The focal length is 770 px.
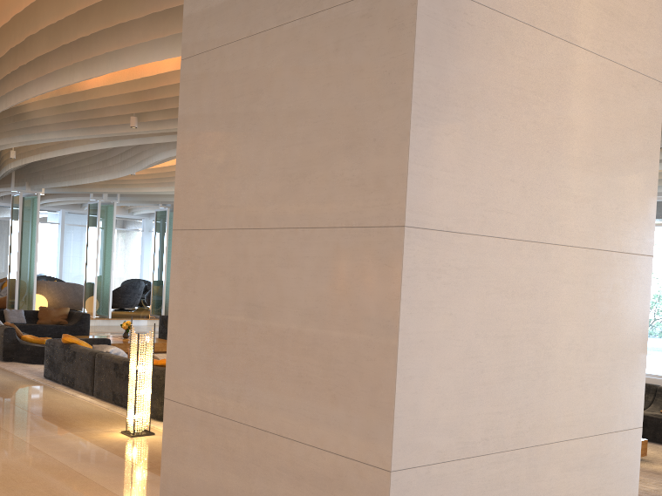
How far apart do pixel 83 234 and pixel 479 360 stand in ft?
93.1

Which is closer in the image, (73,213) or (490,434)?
(490,434)

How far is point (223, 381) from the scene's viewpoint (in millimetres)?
2590

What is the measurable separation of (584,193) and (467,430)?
2.89 feet

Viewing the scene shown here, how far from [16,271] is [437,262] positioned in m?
20.1

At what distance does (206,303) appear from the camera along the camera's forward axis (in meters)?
2.71

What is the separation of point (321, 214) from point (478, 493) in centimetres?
92

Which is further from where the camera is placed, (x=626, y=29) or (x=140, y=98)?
(x=140, y=98)

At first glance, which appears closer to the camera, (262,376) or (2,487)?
(262,376)

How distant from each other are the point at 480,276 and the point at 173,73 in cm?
775

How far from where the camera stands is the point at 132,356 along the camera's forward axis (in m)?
8.04

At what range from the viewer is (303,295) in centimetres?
227

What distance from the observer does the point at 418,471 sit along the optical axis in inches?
78.4

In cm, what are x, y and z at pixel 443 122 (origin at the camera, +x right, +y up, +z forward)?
(30, 33, 203)

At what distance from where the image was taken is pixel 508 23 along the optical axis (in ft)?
7.19

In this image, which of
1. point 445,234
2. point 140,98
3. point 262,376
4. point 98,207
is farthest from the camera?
point 98,207

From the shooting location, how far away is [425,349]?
2.00 meters

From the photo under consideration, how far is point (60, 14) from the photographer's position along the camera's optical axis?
684 centimetres

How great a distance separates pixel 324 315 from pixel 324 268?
0.43ft

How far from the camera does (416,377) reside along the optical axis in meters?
1.98

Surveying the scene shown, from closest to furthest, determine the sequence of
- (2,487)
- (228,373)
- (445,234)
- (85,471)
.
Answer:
(445,234), (228,373), (2,487), (85,471)

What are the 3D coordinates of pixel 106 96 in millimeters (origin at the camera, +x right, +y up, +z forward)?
(-2809, 1902, 10209)

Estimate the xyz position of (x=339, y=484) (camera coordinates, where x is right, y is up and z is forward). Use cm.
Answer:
(2, -65, 208)
